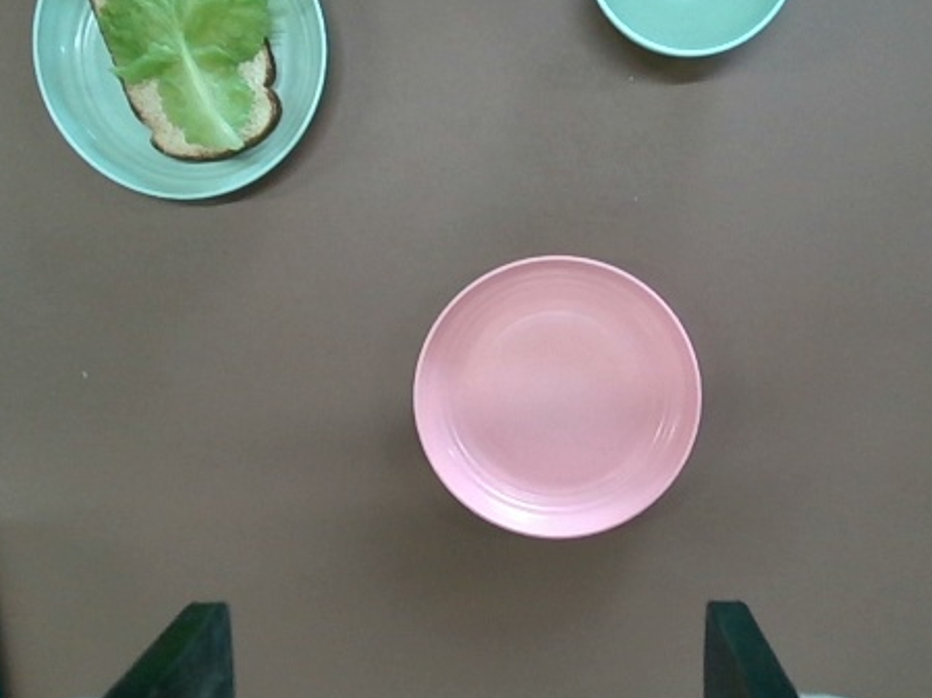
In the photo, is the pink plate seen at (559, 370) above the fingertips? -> Yes.
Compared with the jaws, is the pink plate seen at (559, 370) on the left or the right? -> Hmm, right.
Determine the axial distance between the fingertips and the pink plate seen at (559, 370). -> About 16.1 in along the axis.
